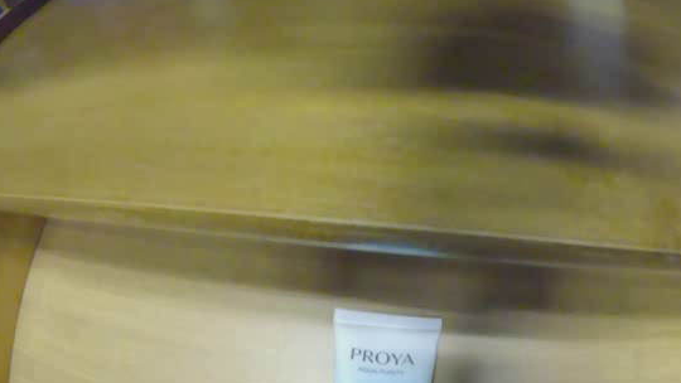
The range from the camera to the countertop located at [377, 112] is 9.6 centimeters.
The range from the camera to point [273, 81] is 10.9 centimeters.
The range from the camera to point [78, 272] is 20.7 centimeters.
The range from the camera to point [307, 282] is 18.7 centimeters.
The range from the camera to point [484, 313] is 16.7 centimeters.
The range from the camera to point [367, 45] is 11.4 centimeters.
